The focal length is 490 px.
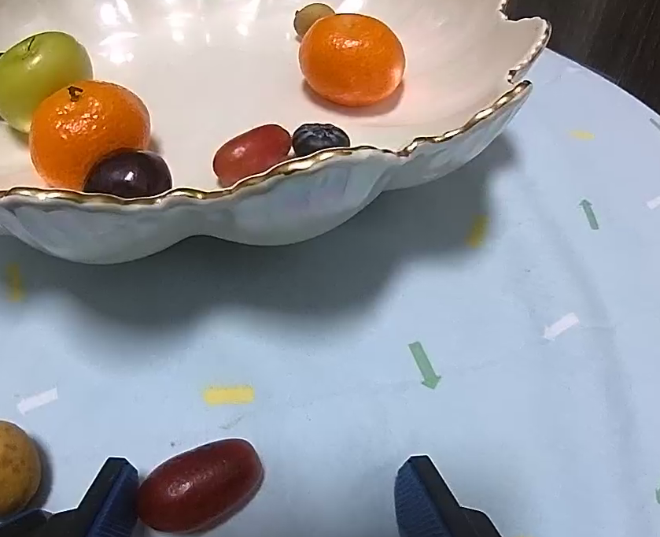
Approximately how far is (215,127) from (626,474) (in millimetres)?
202

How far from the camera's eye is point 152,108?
0.21m

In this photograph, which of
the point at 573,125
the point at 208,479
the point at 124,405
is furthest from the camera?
the point at 573,125

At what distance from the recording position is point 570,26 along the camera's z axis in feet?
1.25

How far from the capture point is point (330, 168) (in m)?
0.10

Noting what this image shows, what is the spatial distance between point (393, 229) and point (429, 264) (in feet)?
0.06

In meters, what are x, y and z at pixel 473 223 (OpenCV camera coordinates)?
(0.055, -0.018, 0.180)

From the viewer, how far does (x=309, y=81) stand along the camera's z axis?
0.678ft

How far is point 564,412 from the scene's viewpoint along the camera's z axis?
0.13 metres

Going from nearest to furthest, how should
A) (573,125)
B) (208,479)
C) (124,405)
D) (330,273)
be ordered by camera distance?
(208,479), (124,405), (330,273), (573,125)

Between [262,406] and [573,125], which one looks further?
[573,125]

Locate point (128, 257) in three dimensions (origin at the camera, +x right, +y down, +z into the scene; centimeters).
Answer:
(-5.5, -0.4, 12.5)

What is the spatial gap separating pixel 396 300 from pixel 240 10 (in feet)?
0.70

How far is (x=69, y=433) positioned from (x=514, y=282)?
0.15 metres

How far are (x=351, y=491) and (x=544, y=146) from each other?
18.4cm

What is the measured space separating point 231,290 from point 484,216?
0.10 m

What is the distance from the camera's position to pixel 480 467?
123 millimetres

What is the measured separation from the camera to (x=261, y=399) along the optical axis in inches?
5.18

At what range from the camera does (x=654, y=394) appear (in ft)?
0.45

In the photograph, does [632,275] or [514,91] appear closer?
[514,91]

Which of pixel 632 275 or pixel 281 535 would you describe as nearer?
pixel 281 535

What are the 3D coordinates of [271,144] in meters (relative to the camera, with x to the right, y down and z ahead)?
(-0.020, -0.046, 0.173)

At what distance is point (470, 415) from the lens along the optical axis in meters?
0.13
